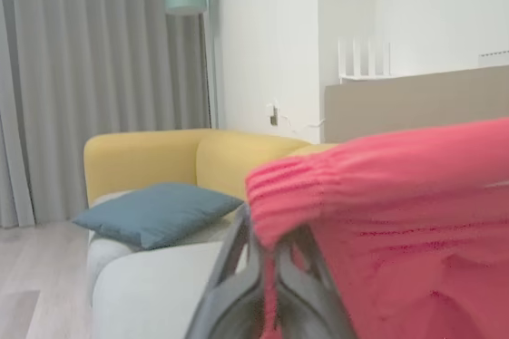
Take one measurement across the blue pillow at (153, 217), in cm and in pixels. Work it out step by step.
Real size ≈ 49.0 cm
Edges: (99, 234), (227, 195)
Size in the image = √((227 - 99)² + (234 - 195)²) = 134 px
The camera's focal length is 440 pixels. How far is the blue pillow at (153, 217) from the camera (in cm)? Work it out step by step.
Distance = focal length · real size / size in the image = 440 · 49.0 / 134 = 160.9 cm
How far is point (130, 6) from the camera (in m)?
3.40
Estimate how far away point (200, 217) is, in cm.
162.5
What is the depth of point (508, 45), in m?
1.29
